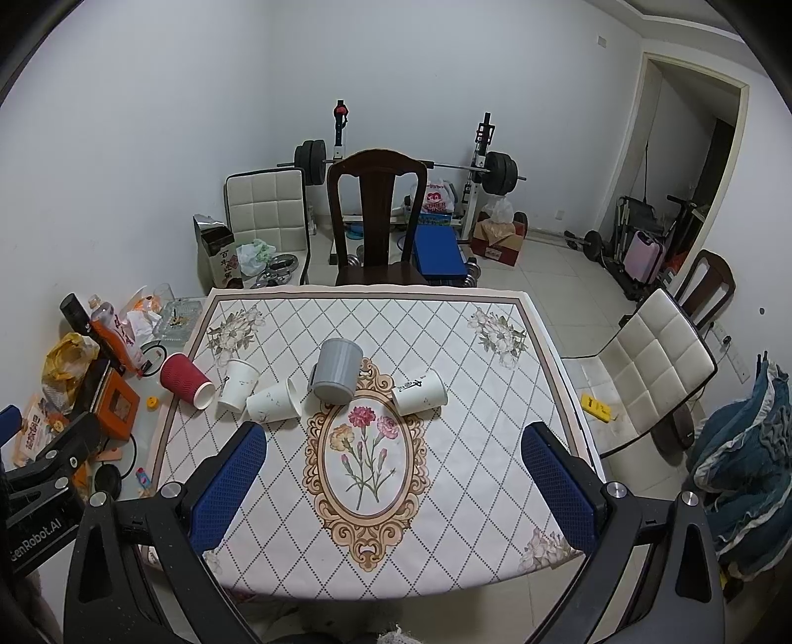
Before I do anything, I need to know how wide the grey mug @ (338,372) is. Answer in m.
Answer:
Probably around 0.081 meters.
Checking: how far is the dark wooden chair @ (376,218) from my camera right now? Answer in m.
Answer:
About 1.231 meters.
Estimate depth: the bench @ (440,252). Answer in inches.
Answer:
The bench @ (440,252) sits about 70.0 inches away.
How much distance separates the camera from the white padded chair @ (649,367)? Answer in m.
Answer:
Looks like 0.799 meters.
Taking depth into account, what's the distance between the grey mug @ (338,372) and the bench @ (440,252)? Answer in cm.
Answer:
About 143.4 centimeters apart.
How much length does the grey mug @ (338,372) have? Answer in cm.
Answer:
That's around 12.2 centimeters.
